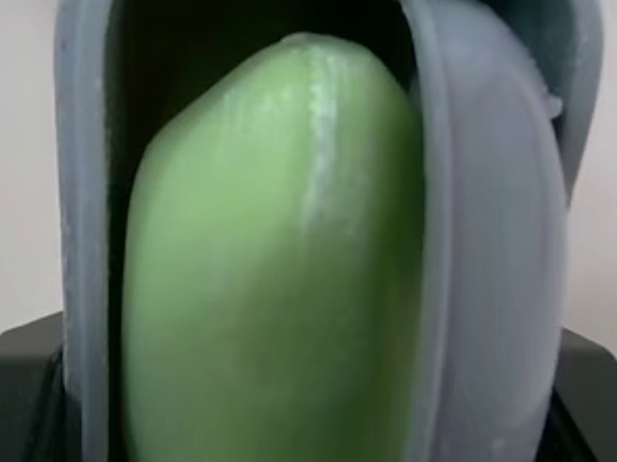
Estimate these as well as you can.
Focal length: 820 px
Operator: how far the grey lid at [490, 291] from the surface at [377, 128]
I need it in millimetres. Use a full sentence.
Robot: Going straight from the grey lid at [490, 291] to the surface at [377, 128] covers 14 mm.
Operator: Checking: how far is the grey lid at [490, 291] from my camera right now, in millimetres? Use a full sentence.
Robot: The grey lid at [490, 291] is at a depth of 58 mm.
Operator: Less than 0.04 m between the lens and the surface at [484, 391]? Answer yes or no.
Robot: no
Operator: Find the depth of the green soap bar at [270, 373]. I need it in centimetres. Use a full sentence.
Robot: Along the camera's viewing axis, the green soap bar at [270, 373] is 5.6 cm out.
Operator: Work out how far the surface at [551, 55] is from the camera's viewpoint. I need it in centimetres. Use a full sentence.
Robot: From the viewpoint of this photo, the surface at [551, 55] is 7.1 cm away.
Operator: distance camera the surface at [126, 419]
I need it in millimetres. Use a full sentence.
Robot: Relative to the camera, the surface at [126, 419] sits at a depth of 64 mm.
